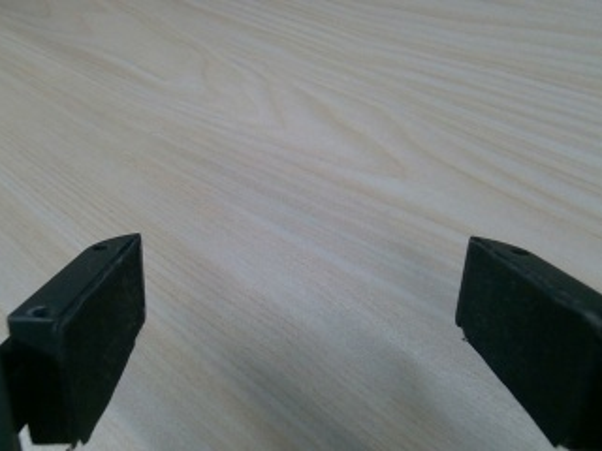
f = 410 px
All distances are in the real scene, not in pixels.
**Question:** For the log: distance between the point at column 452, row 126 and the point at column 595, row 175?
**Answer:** 5.4cm.

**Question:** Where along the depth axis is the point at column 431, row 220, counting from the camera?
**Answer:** 15.4cm.

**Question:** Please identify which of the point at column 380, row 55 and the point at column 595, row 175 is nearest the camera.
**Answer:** The point at column 595, row 175.

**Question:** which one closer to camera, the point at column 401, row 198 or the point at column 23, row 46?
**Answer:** The point at column 401, row 198.

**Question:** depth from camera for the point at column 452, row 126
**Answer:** 17.9cm.

